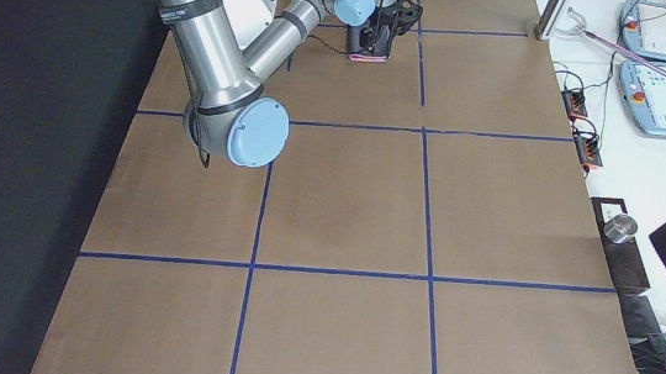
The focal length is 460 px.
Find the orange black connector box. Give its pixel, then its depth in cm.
(574, 100), 137.8 cm
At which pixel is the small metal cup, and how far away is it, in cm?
(619, 228), 107.8 cm
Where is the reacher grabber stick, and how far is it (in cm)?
(581, 29), 159.5 cm
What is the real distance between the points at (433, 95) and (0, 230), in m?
1.073
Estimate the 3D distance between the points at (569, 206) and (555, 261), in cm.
15.2
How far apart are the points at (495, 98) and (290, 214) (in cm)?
67.0
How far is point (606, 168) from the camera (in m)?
1.288
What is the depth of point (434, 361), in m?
0.910
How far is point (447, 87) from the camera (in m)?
1.328
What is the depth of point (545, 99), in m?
1.300
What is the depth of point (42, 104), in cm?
99.5
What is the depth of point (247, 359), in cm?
91.1
